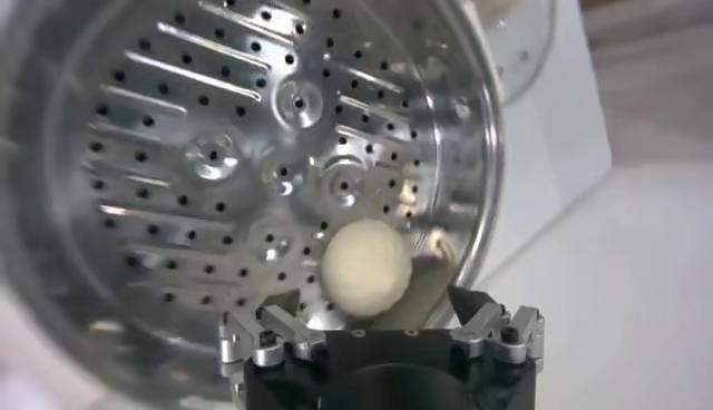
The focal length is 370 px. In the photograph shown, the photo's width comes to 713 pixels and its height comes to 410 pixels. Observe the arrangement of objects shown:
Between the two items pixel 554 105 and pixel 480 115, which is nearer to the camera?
pixel 480 115

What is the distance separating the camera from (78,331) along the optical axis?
0.189m

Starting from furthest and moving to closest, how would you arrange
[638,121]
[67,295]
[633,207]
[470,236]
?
[638,121] > [633,207] > [470,236] > [67,295]

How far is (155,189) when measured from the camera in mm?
249

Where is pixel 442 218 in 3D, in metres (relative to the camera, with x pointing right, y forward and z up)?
(0.075, 0.328, -0.006)

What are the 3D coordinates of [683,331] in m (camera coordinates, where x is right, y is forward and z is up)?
(0.356, 0.399, -0.131)

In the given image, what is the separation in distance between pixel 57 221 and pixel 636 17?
1.419 metres

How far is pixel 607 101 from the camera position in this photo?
3.163ft

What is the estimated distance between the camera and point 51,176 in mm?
216

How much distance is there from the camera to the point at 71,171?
8.76 inches

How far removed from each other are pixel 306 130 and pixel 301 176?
0.036 metres

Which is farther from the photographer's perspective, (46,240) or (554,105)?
(554,105)

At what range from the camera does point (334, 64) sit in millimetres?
290

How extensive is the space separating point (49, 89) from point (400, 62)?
0.240 metres

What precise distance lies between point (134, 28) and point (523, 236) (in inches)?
22.99

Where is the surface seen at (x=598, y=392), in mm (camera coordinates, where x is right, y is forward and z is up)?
(253, 383, -190)

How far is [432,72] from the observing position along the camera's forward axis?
0.302m

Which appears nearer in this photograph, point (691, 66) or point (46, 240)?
point (46, 240)

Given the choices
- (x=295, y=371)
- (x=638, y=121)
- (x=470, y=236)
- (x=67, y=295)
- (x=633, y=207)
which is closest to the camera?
(x=295, y=371)

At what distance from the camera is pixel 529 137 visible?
58.4 centimetres

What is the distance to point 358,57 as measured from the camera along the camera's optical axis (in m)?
0.298

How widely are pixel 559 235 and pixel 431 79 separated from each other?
439 millimetres

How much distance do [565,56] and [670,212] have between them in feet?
0.954
